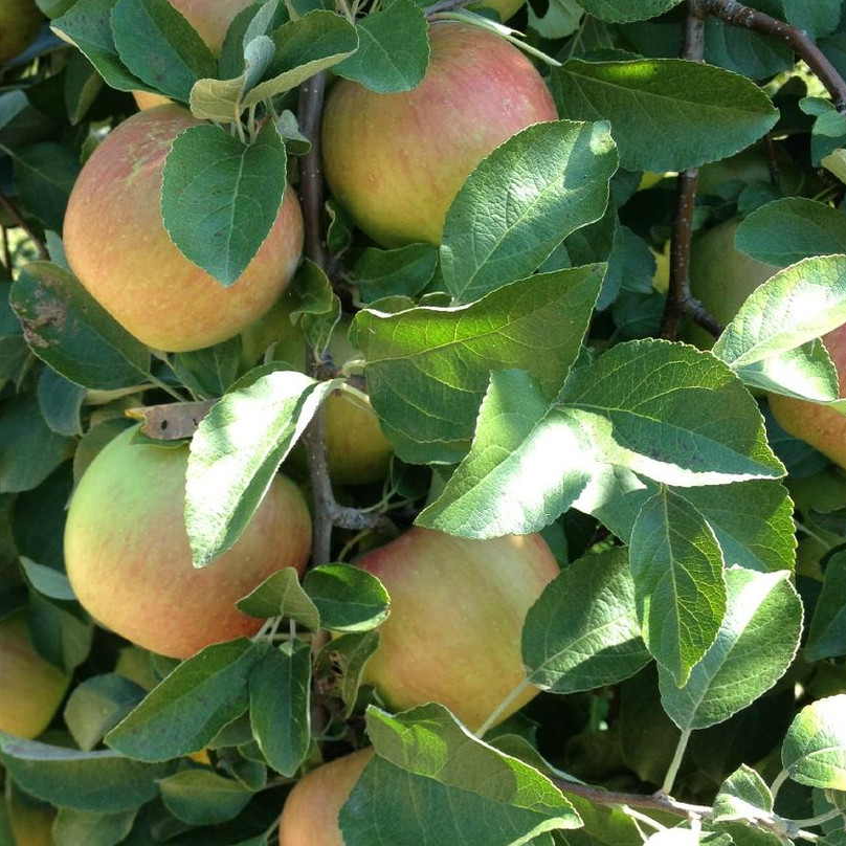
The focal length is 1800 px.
The apple at column 159, row 557 and the green leaf at column 465, row 357 differ in depth, and the closer of them is the green leaf.
Along the camera's viewing axis, the leaf stem at column 676, row 761 is 21.9 in out.
The distance between the camera and the spot at column 526, row 463 comes out to 19.0 in.
Measured from the camera, the farther of the spot at column 754, row 596 and the spot at column 19, row 462 is the spot at column 19, row 462.
The depth of the spot at column 538, row 506 is 18.9 in.
